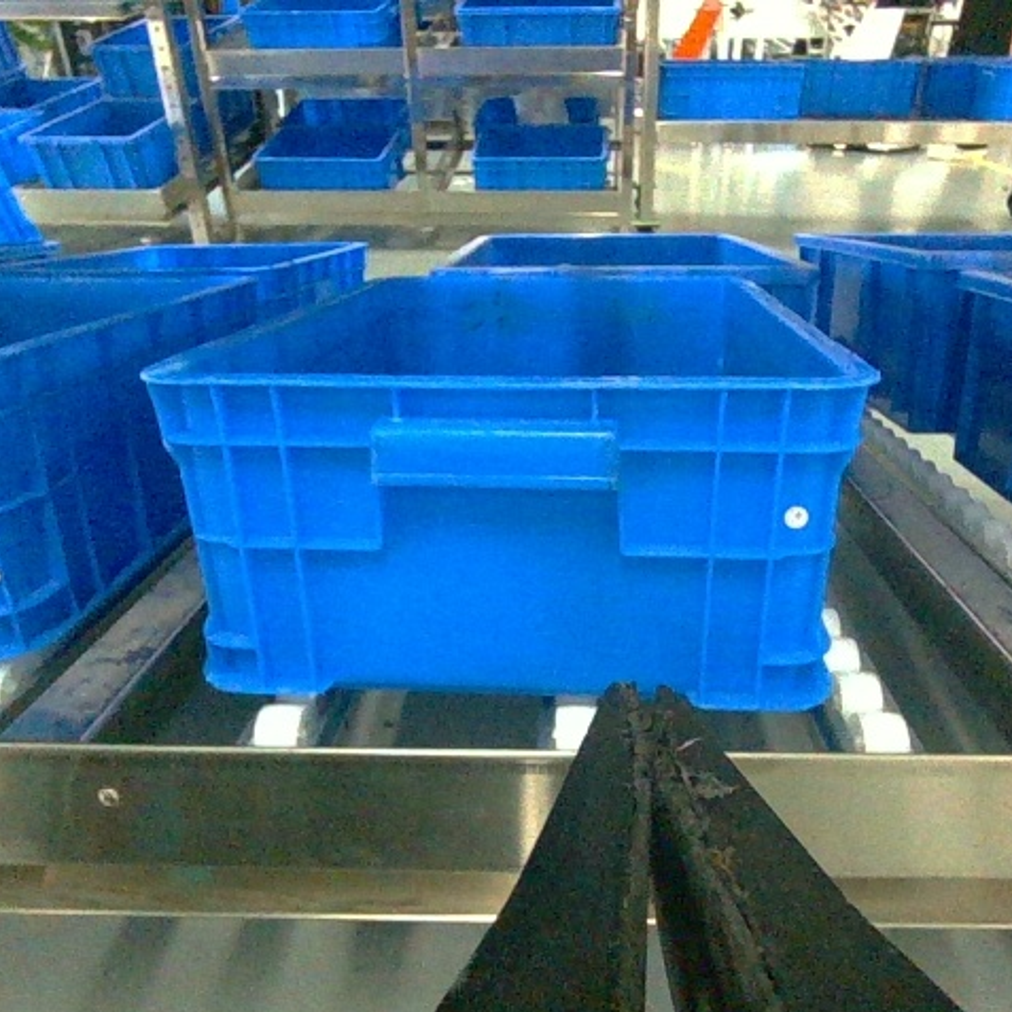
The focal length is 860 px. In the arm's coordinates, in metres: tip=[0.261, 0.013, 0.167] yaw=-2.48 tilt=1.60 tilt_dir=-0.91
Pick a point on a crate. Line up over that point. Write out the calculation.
Crate: pixel (463, 478)
Spot straight below the gripper: below the picture
Gap right in the picture: about -0.048 m
Gap up in the picture: about 0.241 m
Picture right, in the arm's axes = (cos(yaw), sin(yaw)) = (cos(-2.48), sin(-2.48)) = (-0.789, -0.614)
Picture up, in the arm's axes = (-sin(yaw), cos(yaw)) = (0.614, -0.789)
Move = gap right * picture right + gap up * picture up = -0.048 * (-0.789, -0.614) + 0.241 * (0.614, -0.789) = (0.186, -0.161) m
Target = tip + move = (0.261, 0.013) + (0.186, -0.161) = (0.447, -0.148) m
Length of the move = sqrt(0.186^2 + (-0.161)^2) = 0.246 m
Lined up before moving (within 0.02 m)? 0.246 >= 0.02, so no
